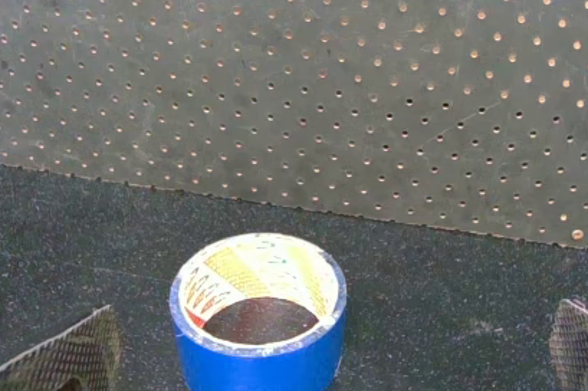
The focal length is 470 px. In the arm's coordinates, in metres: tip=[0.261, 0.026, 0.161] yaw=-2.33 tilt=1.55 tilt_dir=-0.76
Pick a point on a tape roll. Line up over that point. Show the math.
Tape roll: at (259, 319)
Where the gripper would land: below the image
Error right in the image: about -0.039 m
Error up in the image: about 0.126 m
Image right, in the arm's axes = (cos(yaw), sin(yaw)) = (cos(-2.33), sin(-2.33)) = (-0.688, -0.725)
Image up, in the arm's axes = (-sin(yaw), cos(yaw)) = (0.725, -0.688)
Move = error right * image right + error up * image up = -0.039 * (-0.688, -0.725) + 0.126 * (0.725, -0.688) = (0.118, -0.058) m
New position = tip + move = (0.261, 0.026) + (0.118, -0.058) = (0.379, -0.032) m
Distance to move = sqrt(0.118^2 + (-0.058)^2) = 0.131 m
Lined up already (within 0.02 m)? 0.131 >= 0.02, so no
